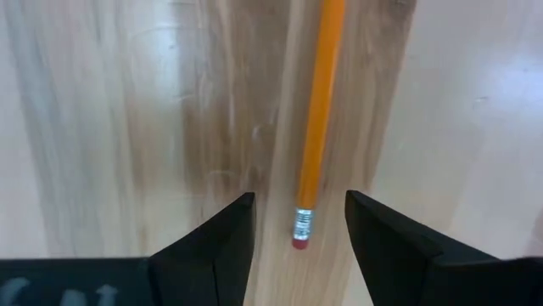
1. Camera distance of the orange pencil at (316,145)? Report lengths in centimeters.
That's 10.7 centimeters.
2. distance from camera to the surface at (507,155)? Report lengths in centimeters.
Estimated at 12.0 centimeters.
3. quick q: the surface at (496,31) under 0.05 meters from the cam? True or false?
false
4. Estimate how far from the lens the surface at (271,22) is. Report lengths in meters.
The depth is 0.094 meters.
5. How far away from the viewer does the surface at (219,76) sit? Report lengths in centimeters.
About 9.8 centimeters.
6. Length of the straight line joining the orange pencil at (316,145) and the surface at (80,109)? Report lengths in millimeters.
Estimated: 87 millimeters.
